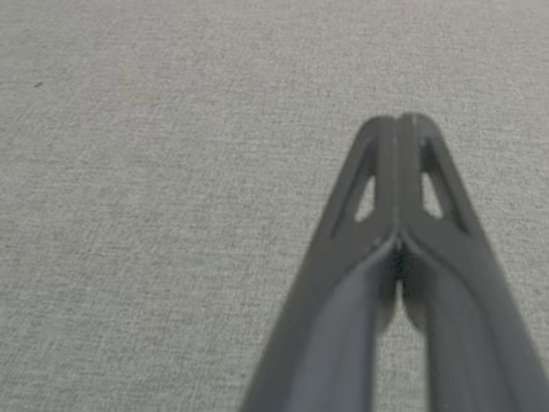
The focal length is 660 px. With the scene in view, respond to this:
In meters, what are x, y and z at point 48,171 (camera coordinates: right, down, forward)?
(-0.102, -0.017, 0.316)

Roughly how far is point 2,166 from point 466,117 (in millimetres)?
223

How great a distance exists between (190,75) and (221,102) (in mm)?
33

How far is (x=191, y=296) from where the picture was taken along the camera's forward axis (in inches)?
10.25

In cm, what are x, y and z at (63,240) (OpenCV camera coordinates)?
(-8.4, 1.2, 28.6)

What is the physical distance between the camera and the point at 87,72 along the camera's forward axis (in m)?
0.373

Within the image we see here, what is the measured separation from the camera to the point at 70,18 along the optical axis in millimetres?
422

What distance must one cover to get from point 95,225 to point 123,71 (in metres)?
0.115

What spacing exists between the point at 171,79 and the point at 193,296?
144mm

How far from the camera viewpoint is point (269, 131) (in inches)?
12.69

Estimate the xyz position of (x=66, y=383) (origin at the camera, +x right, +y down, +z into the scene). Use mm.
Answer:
(-68, 58, 243)

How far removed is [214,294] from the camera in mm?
259

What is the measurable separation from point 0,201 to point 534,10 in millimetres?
330

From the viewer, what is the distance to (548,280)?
0.249 meters

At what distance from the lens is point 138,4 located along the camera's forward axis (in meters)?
0.429

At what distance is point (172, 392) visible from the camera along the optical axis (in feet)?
0.774

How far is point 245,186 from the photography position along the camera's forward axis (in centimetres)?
29.7
